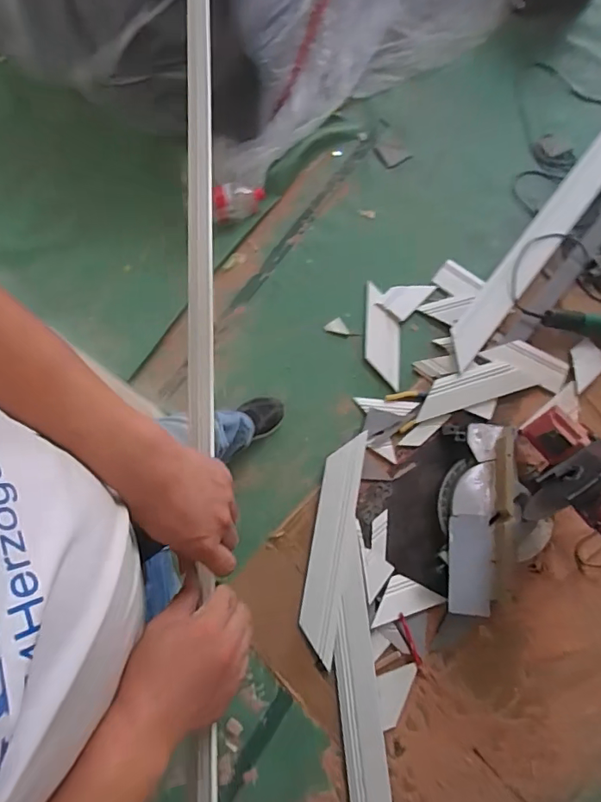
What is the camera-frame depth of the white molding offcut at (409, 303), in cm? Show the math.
Edge pixels: (397, 321), (434, 285)
Real size across the line of sight ≈ 15.9 cm
Size in pixels = √((434 − 397)² + (321 − 285)²) = 52 px
Focal length ≈ 490 px
Distance from the camera = focal length × real size ÷ size in pixels = 490 × 15.9 ÷ 52 = 149.8 cm
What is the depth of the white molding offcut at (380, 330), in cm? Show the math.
Edge pixels: (368, 281), (397, 391)
Real size across the line of sight ≈ 34.4 cm
Size in pixels = √((397 − 368)² + (391 − 281)²) = 114 px
Distance from the camera = focal length × real size ÷ size in pixels = 490 × 34.4 ÷ 114 = 147.9 cm
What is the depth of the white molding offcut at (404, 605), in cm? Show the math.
Edge pixels: (370, 628), (446, 599)
Real size across the line of sight ≈ 21.1 cm
Size in pixels = √((446 − 370)² + (628 − 599)²) = 81 px
Distance from the camera = focal length × real size ÷ size in pixels = 490 × 21.1 ÷ 81 = 127.6 cm
